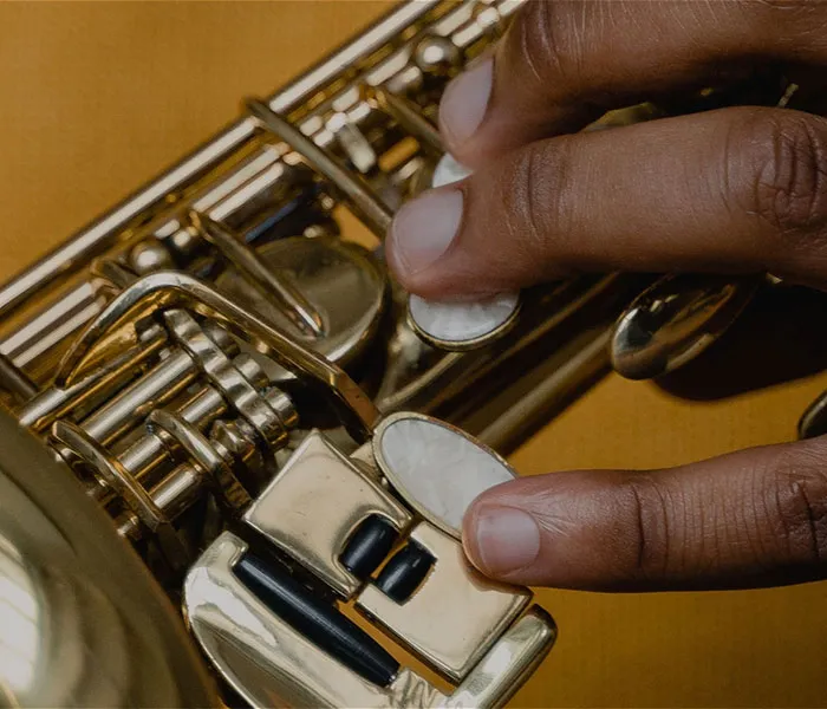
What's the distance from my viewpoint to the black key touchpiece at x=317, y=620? 170 millimetres.
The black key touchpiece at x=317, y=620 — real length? 23 millimetres.
